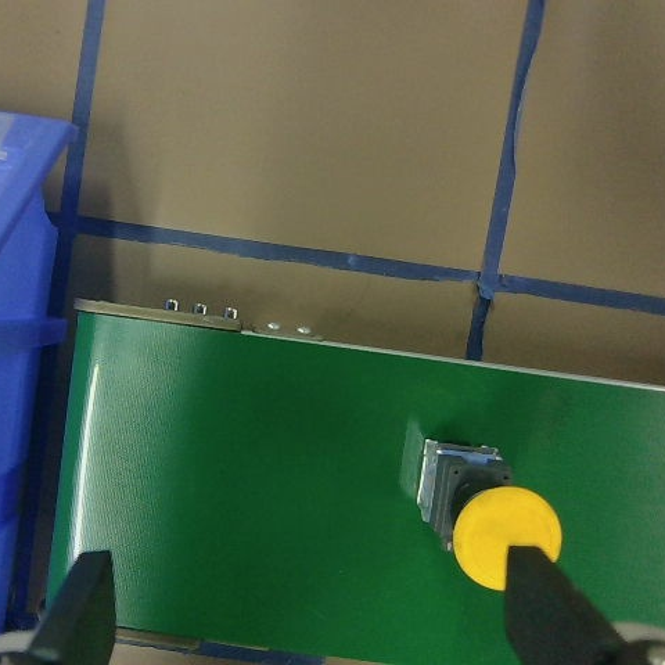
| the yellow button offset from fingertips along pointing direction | 7.6 cm |
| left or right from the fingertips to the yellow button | right |
